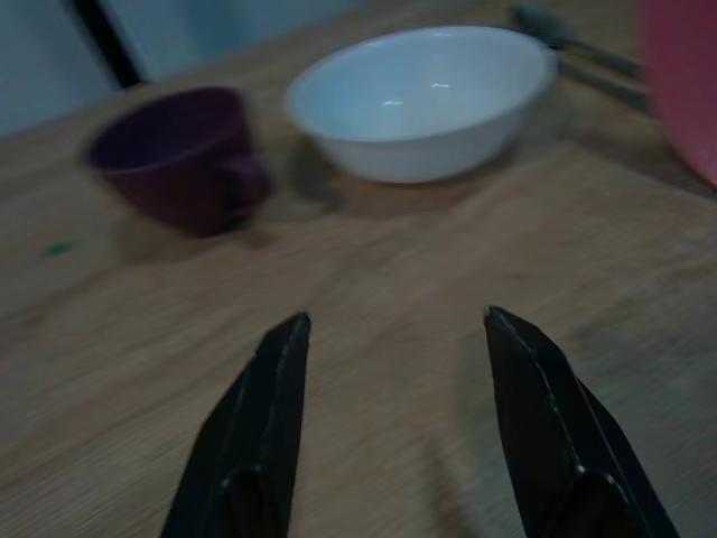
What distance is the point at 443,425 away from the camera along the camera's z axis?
15.7cm

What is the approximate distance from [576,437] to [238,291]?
178 millimetres

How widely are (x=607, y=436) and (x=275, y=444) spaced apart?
51 mm

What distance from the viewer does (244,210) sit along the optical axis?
0.259 metres

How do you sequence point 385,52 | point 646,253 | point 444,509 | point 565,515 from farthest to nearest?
point 385,52 > point 646,253 > point 444,509 > point 565,515

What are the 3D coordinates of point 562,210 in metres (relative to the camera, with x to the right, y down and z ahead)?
(0.097, -0.027, 0.220)

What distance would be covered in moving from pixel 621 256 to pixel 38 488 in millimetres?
246

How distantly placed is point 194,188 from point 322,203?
0.068 meters

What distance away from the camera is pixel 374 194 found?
0.257 m

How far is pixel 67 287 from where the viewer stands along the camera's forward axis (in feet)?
0.806

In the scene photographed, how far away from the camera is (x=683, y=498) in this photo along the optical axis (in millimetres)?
128

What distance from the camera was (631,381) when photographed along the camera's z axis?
15.6 cm

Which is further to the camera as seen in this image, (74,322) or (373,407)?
(74,322)

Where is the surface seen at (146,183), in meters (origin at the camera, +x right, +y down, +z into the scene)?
(-0.108, -0.042, 0.227)

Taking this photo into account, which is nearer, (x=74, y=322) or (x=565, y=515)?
(x=565, y=515)

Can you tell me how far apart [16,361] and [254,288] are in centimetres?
11.7

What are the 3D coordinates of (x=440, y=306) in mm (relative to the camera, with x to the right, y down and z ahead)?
(33, 17, 193)

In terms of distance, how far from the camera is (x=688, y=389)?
5.97 inches

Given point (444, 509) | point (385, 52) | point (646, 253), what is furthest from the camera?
point (385, 52)

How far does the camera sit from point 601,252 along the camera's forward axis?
0.647 feet

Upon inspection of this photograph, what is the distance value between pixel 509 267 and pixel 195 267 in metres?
0.157

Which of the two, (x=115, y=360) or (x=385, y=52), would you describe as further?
(x=385, y=52)

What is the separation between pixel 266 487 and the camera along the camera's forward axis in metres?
0.066
